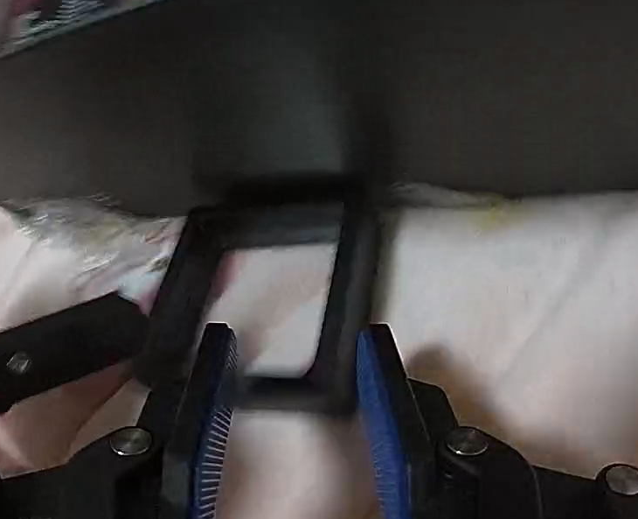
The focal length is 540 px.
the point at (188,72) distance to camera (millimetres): 106
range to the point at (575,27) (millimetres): 79
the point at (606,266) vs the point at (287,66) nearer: point at (287,66)
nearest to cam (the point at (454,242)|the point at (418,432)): point at (418,432)
